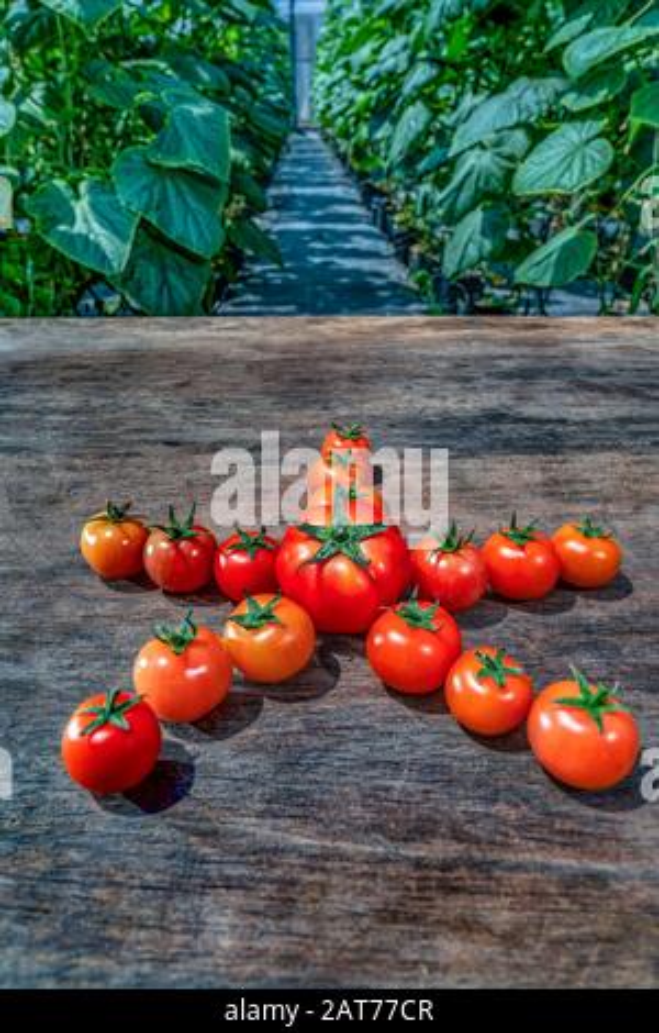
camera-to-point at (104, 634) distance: 64.4 cm.
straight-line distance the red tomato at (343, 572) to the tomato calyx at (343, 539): 2.4 cm.
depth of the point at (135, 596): 67.5 cm.
